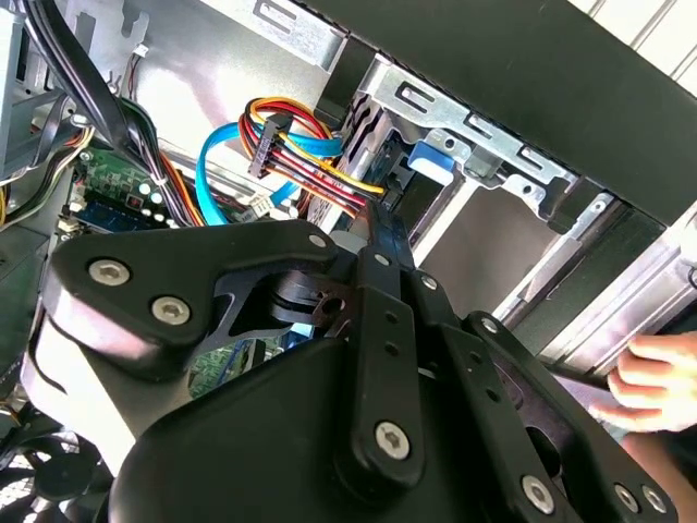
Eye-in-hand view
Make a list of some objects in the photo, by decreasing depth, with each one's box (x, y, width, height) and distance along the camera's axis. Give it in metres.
1. green circuit board: [189, 338, 94, 61], 0.405 m
2. black cooling fan: [0, 414, 111, 109], 0.321 m
3. green circuit board: [82, 148, 69, 56], 0.302 m
4. multicolored wire bundle: [0, 127, 95, 105], 0.289 m
5. white cable connector: [241, 196, 33, 26], 0.276 m
6. multicolored wire bundle: [121, 98, 85, 129], 0.257 m
7. black cable bundle: [29, 94, 40, 75], 0.219 m
8. black cable bundle: [15, 0, 116, 151], 0.162 m
9. multicolored wire bundle: [196, 97, 187, 127], 0.157 m
10. black cable connector: [248, 113, 45, 65], 0.153 m
11. blue plastic latch: [407, 142, 48, 44], 0.149 m
12. blue flat cable: [195, 123, 146, 103], 0.140 m

